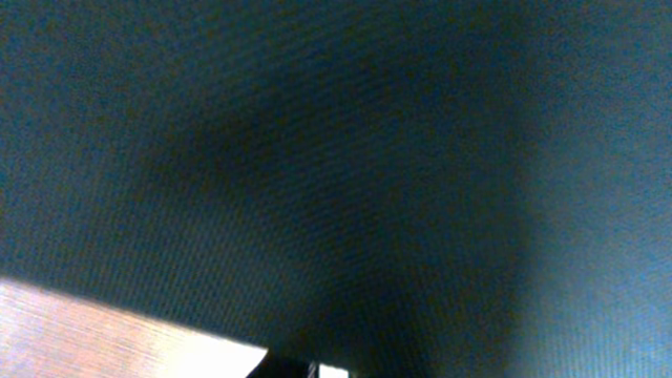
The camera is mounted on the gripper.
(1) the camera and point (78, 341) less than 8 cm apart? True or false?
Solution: false
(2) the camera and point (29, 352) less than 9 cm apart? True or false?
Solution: false
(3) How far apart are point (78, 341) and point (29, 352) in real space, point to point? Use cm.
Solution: 1.8 cm
